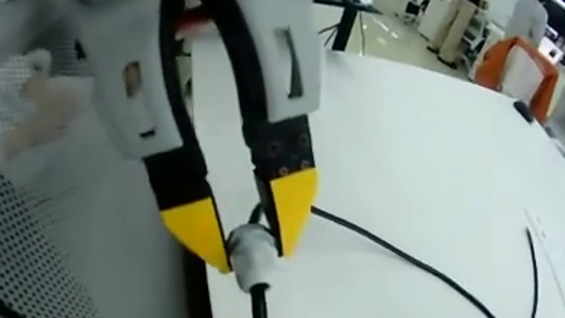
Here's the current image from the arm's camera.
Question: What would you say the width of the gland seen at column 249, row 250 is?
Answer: 2.0 centimeters

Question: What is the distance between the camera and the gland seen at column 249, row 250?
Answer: 12.6 centimeters

